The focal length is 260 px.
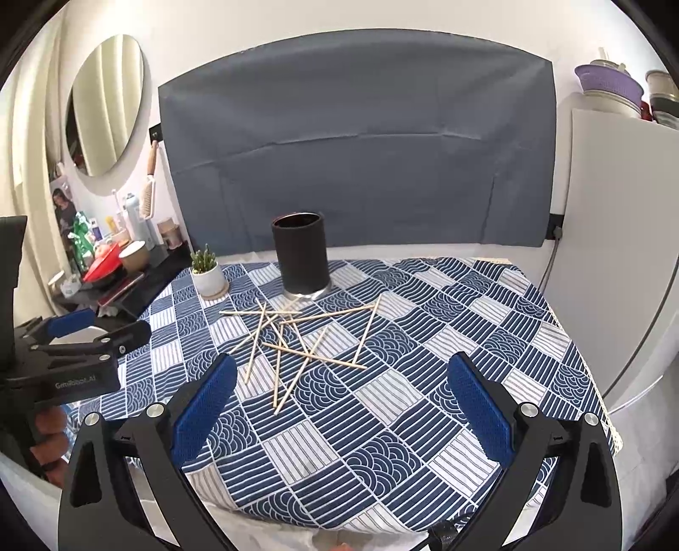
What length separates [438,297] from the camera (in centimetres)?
51.7

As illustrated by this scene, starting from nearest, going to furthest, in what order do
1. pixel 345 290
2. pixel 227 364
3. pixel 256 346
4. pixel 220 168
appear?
pixel 227 364
pixel 256 346
pixel 345 290
pixel 220 168

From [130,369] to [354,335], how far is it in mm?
467

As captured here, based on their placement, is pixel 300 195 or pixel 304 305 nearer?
pixel 304 305

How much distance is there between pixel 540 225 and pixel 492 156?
28.3 cm

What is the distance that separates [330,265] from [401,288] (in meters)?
0.199

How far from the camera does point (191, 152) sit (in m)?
0.610

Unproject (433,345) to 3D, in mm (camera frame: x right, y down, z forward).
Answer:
(159, 105, 409)

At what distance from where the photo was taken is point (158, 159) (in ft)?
2.034

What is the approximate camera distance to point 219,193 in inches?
26.71

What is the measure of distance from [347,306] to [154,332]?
1.477ft

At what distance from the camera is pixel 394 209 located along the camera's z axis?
26.14 inches

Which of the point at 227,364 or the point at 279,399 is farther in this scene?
the point at 279,399

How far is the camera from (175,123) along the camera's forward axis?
55.7 centimetres

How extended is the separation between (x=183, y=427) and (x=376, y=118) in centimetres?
66.7

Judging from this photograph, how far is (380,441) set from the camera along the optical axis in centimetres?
28.1

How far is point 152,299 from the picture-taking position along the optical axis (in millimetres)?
608

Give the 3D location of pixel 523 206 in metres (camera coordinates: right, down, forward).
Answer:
(0.542, -0.226, 0.601)

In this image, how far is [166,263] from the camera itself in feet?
2.210

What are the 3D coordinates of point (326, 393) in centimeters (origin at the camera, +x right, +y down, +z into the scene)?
(-1.8, 15.9, 35.4)

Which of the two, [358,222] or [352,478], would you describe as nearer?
[352,478]

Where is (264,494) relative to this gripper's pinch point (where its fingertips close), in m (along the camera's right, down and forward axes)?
(-0.088, 0.212, 0.093)

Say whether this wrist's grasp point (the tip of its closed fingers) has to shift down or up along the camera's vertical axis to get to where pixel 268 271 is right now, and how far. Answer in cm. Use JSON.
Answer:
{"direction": "up", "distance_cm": 6.8}

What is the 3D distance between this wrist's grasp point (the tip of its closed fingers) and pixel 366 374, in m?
0.271

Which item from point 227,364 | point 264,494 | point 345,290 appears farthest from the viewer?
point 345,290

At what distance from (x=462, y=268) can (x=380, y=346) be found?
325 mm

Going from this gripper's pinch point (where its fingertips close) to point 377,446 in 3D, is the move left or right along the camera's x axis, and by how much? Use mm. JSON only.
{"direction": "right", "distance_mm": 47}
